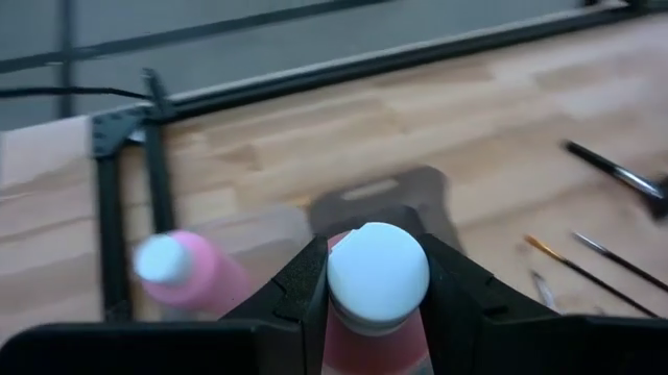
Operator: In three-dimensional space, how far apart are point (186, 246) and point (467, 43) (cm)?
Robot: 46.5 cm.
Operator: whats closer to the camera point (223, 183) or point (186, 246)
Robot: Point (186, 246).
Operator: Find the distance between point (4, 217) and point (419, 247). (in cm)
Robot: 48.4 cm.
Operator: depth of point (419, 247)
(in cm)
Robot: 9.0 cm.
